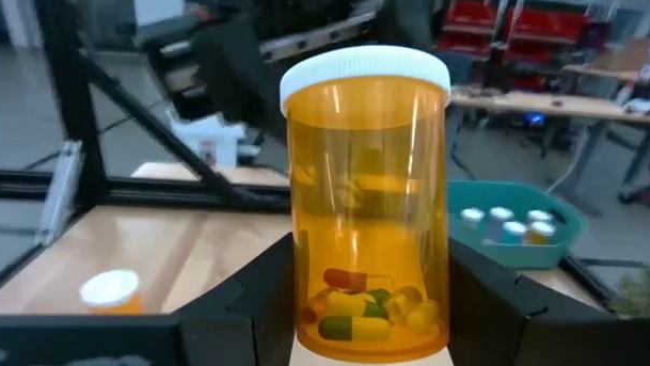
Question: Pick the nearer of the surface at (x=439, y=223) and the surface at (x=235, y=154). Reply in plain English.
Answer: The surface at (x=439, y=223), I think.

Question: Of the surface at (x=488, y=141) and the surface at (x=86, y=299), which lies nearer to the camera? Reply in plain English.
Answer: The surface at (x=86, y=299) is nearer the lens.

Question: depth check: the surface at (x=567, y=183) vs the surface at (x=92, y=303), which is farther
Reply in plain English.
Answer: Farther: the surface at (x=567, y=183)

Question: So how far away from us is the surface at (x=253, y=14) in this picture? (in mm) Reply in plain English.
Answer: Roughly 188 mm from the viewpoint.

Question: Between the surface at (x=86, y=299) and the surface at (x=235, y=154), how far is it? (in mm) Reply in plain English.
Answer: Straight line: 1903 mm.

